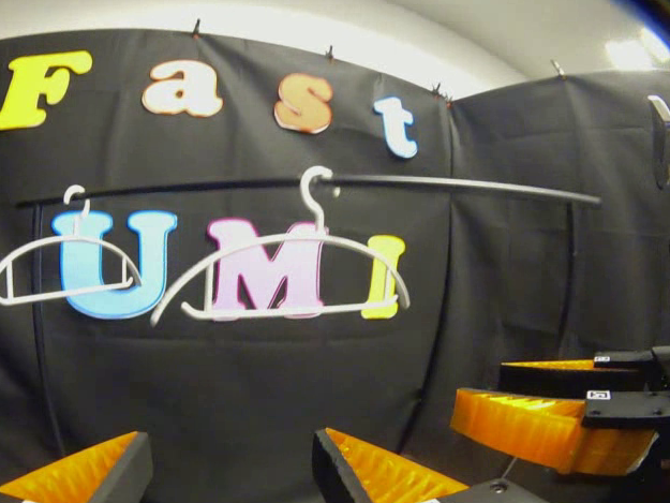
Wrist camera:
<question>How much more remote from the camera is the point at (440, 254) than the point at (241, 192)?</question>
<answer>32.7 cm</answer>
<question>please estimate depth for the point at (374, 210)</question>
<answer>110.0 cm</answer>
<question>Which is nearer to the camera, would you say: the point at (265, 402) or the point at (404, 132)?</question>
<answer>the point at (265, 402)</answer>
<question>Could you work out the distance between the point at (440, 254) and the point at (53, 334)?</question>
<answer>126.0 cm</answer>
<question>Quick one: depth of the point at (472, 151)?</question>
<answer>126.0 cm</answer>
